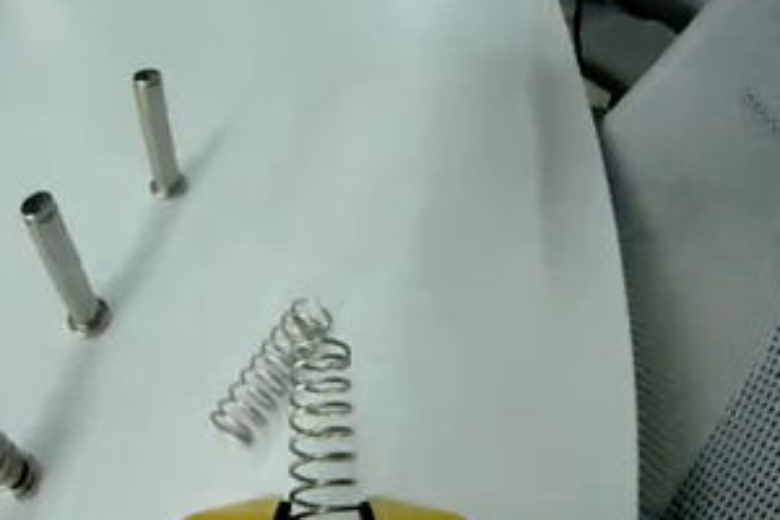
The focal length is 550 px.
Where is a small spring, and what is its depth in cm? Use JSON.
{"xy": [326, 391], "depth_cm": 17.7}
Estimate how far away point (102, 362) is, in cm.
18.2
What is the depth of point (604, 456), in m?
0.16
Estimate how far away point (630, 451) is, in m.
0.16
